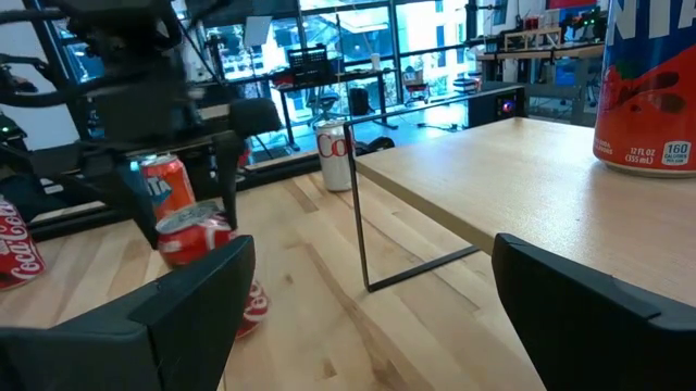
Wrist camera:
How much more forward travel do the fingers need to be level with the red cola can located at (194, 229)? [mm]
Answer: 169
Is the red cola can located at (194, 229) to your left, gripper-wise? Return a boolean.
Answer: True
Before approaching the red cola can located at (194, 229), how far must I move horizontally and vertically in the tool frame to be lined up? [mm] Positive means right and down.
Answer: (-141, 76)
